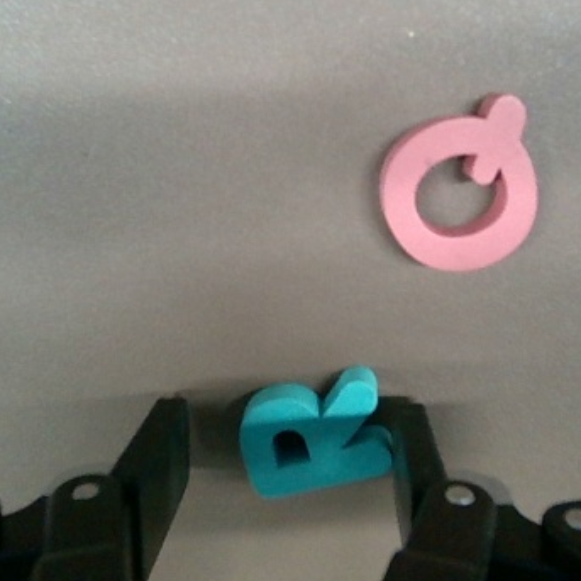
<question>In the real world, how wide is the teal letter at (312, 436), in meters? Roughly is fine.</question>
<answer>0.03</answer>
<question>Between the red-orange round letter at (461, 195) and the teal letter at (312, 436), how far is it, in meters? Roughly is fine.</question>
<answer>0.06</answer>
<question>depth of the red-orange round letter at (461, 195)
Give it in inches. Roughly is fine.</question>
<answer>6</answer>
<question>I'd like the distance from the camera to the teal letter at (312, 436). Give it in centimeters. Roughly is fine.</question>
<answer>15</answer>
